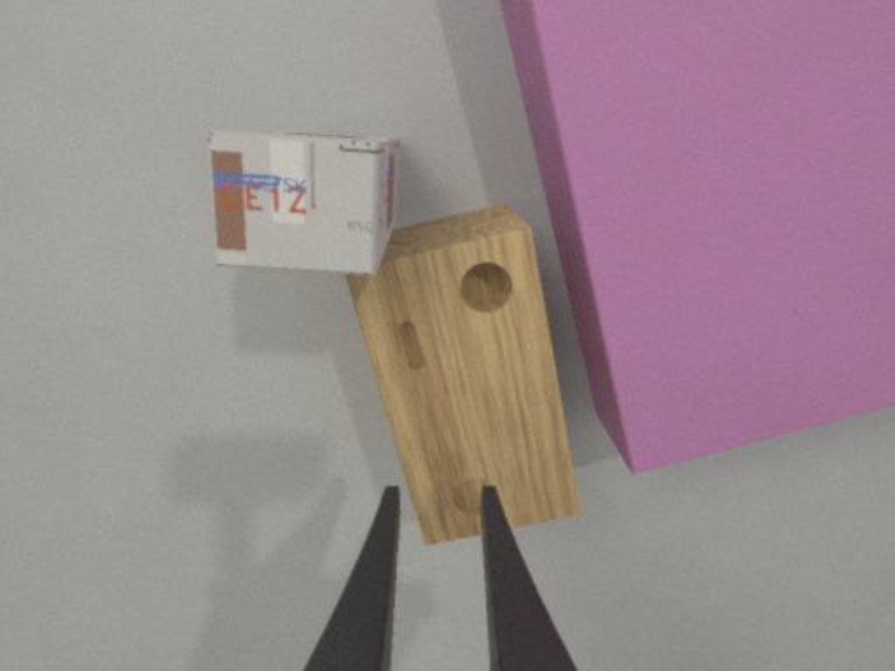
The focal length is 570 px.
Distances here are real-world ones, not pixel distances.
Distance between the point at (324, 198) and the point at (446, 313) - 60 millimetres
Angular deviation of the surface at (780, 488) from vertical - 90 degrees
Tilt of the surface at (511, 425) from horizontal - 0 degrees
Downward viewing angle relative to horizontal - 70 degrees
